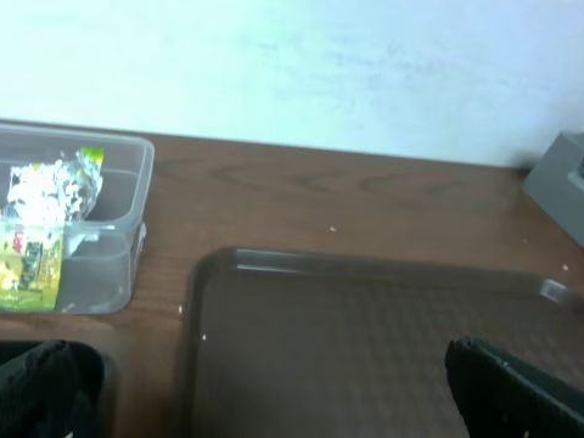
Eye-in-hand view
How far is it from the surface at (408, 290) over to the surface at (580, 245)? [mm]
Looks like 303 millimeters.

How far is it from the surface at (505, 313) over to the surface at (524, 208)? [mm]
Looks like 267 millimeters.

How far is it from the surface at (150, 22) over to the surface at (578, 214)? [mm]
Looks like 618 millimeters.

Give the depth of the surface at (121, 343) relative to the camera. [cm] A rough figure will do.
29 centimeters.

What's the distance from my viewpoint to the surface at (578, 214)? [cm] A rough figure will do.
It's about 56 centimeters away.

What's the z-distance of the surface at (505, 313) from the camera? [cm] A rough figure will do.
The surface at (505, 313) sits about 41 centimeters away.

